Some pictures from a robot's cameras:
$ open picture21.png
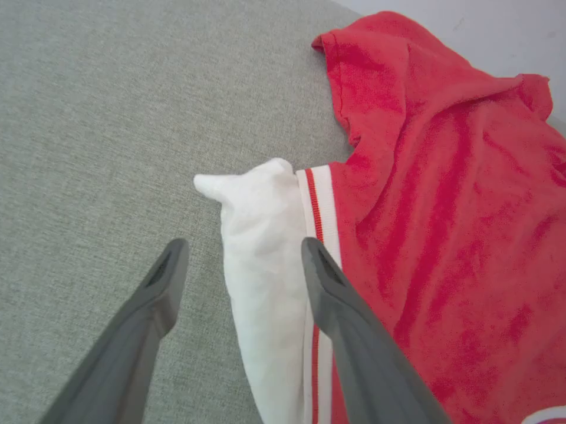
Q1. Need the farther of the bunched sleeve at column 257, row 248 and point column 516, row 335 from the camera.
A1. point column 516, row 335

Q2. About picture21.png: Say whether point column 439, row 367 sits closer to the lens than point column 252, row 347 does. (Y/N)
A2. N

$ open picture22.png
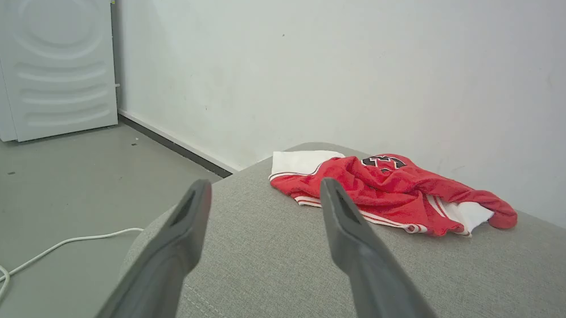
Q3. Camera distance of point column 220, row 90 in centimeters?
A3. around 108.5 cm

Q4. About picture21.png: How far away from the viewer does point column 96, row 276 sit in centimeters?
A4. around 13.0 cm

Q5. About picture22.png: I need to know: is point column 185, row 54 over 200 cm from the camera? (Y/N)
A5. N

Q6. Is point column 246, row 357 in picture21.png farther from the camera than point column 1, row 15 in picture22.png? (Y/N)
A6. N

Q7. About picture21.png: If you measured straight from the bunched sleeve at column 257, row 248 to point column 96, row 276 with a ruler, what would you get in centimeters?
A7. around 7.9 cm

